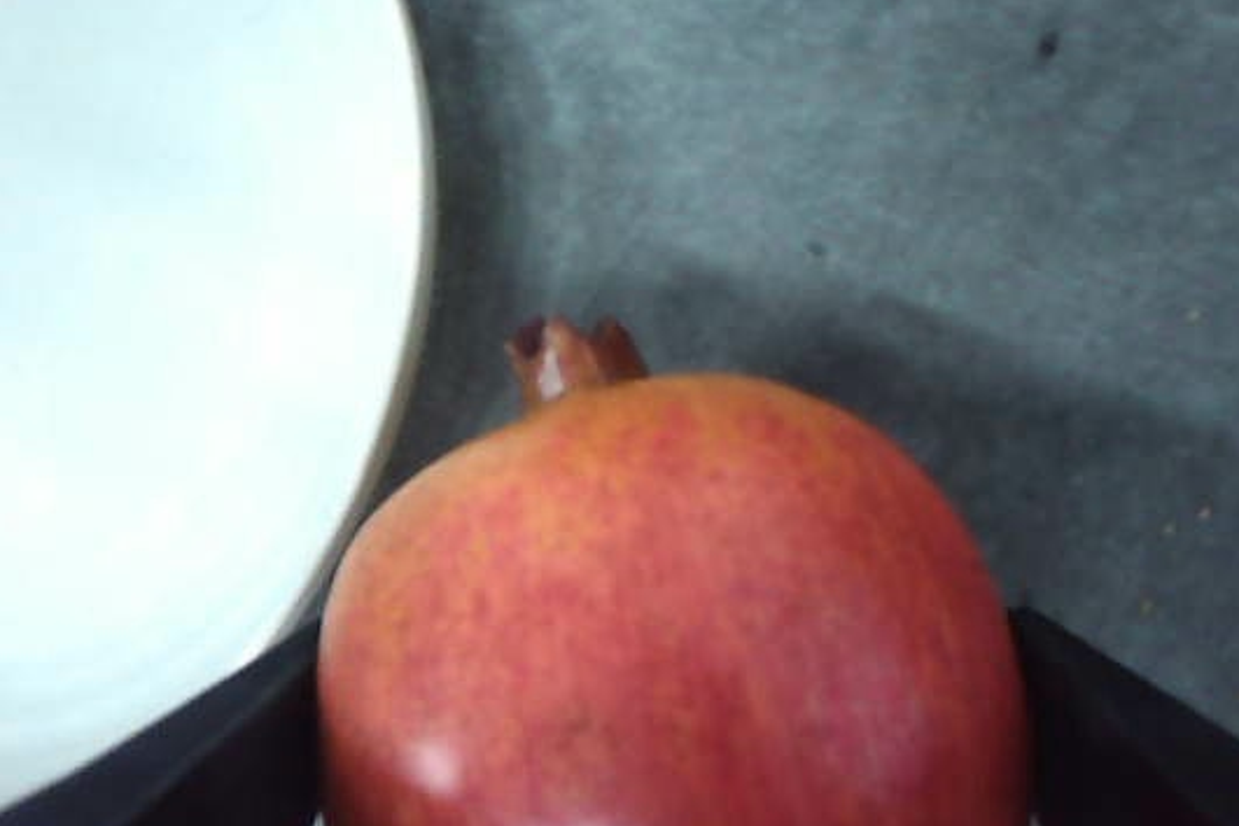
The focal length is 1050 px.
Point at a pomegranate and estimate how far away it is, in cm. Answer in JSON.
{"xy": [670, 682], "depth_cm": 8.2}
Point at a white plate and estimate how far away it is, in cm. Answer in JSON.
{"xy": [173, 169], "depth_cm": 18.9}
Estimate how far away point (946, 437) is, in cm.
15.1
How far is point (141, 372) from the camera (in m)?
0.19
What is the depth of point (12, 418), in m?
0.19
